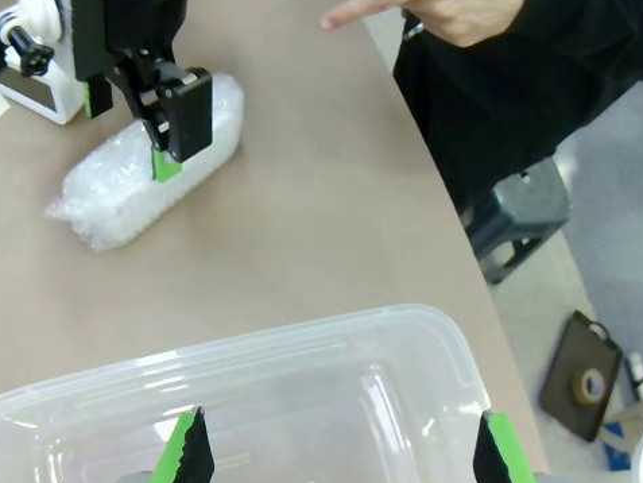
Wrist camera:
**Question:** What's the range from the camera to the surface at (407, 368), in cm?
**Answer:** 40.2 cm or so.

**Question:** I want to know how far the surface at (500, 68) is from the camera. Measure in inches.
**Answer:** Approximately 21.7 in.

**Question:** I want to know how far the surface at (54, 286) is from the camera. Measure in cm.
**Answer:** Depth: 36.3 cm.

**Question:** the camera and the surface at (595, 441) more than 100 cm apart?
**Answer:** Yes

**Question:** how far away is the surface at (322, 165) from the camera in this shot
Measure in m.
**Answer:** Depth: 0.467 m.

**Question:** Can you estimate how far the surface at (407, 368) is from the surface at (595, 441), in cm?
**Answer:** Around 140.6 cm, point to point.

